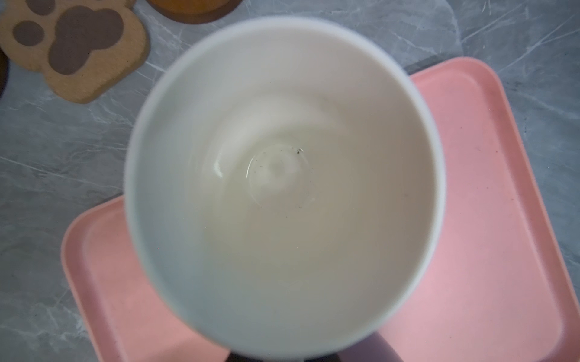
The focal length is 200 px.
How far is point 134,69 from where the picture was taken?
17.4 centimetres

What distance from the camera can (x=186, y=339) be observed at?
174 millimetres

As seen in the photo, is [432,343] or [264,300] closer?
[264,300]

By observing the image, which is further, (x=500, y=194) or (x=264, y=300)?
(x=500, y=194)

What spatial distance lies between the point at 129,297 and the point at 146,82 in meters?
0.173

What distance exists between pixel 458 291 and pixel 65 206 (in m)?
0.349

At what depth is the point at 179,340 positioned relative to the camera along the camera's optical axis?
0.570 feet

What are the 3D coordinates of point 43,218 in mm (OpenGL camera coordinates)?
(-206, -34, -175)

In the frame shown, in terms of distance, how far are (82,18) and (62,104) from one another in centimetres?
6.9

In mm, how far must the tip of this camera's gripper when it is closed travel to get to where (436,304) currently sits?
169

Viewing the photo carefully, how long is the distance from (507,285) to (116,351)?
0.342 metres

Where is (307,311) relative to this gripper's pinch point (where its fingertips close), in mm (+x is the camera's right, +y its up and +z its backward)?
(9, 11, 29)

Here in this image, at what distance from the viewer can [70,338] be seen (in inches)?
6.91

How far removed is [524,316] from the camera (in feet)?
0.591

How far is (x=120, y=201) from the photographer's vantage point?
164mm

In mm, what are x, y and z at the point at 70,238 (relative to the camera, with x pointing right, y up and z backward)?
(-170, -46, -163)

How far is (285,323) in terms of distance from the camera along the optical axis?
0.204ft

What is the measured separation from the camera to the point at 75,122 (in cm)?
17.5

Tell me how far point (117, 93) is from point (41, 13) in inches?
3.25

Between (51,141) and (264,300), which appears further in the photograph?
(51,141)

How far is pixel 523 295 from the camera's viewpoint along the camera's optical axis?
0.591 feet

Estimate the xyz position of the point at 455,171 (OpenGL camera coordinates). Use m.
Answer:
(0.152, 0.005, -0.179)

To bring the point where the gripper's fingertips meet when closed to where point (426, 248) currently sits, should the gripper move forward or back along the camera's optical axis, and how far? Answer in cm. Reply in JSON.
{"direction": "back", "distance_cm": 4.0}

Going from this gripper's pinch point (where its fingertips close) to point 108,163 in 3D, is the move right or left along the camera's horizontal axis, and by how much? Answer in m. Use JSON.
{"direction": "left", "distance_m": 0.149}

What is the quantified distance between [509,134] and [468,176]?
0.144ft
